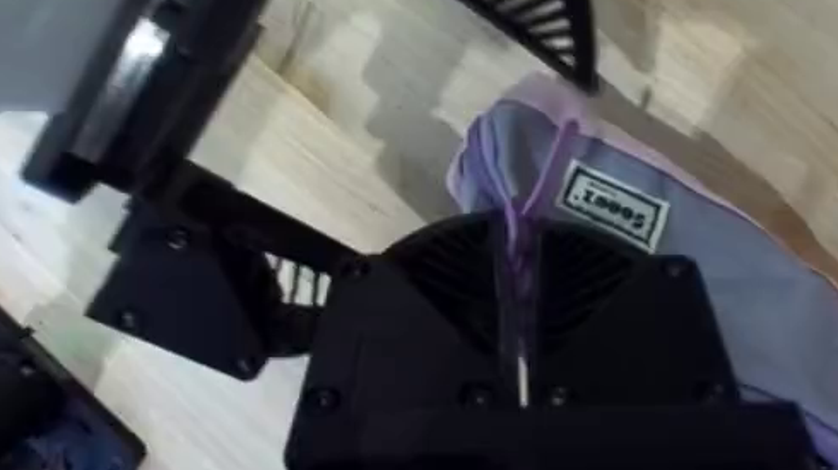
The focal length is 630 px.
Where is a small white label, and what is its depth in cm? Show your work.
Pixel: (628, 212)
Endpoints: (564, 183), (663, 229)
Size in pixels = √((663 − 564)² + (229 − 183)²) = 109 px
Real size ≈ 3.9 cm
Depth = focal length × real size ÷ size in pixels = 630 × 3.9 ÷ 109 = 22.5 cm
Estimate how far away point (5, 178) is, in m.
0.43
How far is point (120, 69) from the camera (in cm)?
14.6
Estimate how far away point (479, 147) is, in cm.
23.0
